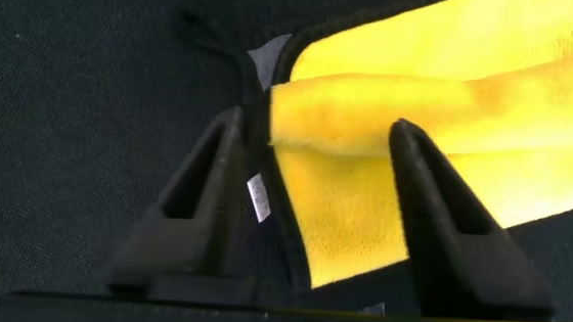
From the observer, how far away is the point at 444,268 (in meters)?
0.09

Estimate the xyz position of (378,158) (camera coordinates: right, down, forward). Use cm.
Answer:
(4.9, -0.1, 17.9)

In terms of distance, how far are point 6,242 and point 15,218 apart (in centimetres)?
1.4

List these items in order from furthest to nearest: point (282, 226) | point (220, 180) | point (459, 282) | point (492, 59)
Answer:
point (492, 59) → point (282, 226) → point (220, 180) → point (459, 282)

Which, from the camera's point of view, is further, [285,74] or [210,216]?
[285,74]

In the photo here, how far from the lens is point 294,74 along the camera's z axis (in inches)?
7.16

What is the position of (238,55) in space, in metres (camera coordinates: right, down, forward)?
(-0.027, -0.060, 0.186)

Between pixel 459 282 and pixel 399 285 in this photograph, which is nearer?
pixel 459 282

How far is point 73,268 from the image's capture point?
176 millimetres

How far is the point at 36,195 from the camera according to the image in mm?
174

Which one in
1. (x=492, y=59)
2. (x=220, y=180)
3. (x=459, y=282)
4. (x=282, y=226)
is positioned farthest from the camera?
(x=492, y=59)

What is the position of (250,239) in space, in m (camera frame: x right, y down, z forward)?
(-0.021, 0.044, 0.187)

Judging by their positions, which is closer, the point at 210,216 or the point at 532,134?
the point at 210,216

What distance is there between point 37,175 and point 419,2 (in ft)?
0.77

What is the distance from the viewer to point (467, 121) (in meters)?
0.17

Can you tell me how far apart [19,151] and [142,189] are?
67mm

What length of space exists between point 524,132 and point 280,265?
0.484ft

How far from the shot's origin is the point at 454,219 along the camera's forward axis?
0.338 ft

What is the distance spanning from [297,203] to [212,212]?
3.39 inches

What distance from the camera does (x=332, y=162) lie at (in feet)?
0.61

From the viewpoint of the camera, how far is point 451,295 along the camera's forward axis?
3.44 inches

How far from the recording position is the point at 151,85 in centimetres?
18.1

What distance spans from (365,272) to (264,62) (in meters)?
0.13
